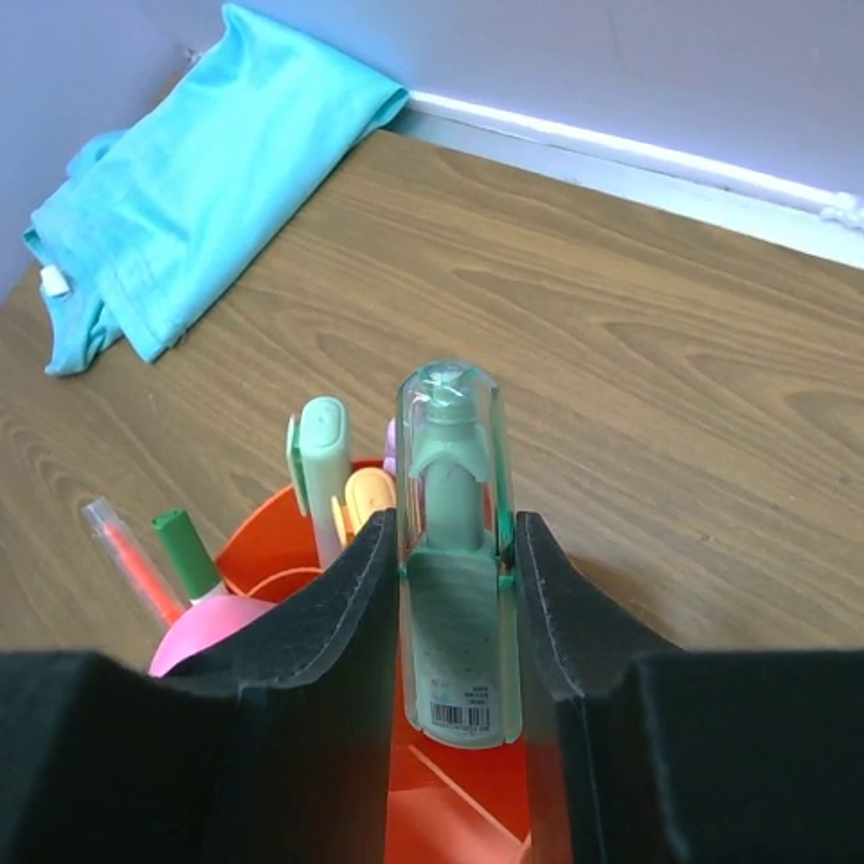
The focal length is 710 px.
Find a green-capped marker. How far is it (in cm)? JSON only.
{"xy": [173, 526], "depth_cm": 23.6}
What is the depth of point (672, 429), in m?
0.304
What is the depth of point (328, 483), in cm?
21.1
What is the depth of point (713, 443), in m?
0.294
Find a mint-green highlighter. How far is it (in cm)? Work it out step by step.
Pixel: (454, 504)
Endpoints: (446, 362), (464, 747)
Span in the image = sqrt((464 - 446)^2 + (747 - 362)^2) = 385 px
Physical span: about 8.2 cm
Depth = focal length * physical span / span in the image = 710 * 8.2 / 385 = 15.1 cm
